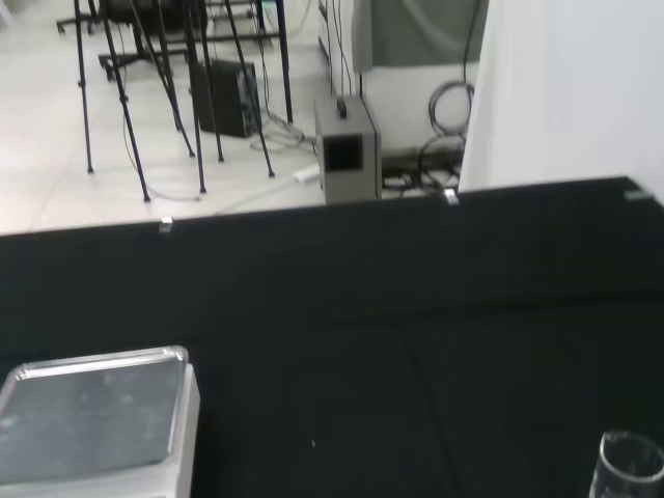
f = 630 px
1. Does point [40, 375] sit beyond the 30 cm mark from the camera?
Yes.
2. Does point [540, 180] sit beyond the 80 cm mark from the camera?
Yes.
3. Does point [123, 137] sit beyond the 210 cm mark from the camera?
Yes.
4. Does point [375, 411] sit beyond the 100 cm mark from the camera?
No.
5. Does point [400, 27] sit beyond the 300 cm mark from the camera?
No.
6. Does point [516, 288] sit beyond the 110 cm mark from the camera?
No.
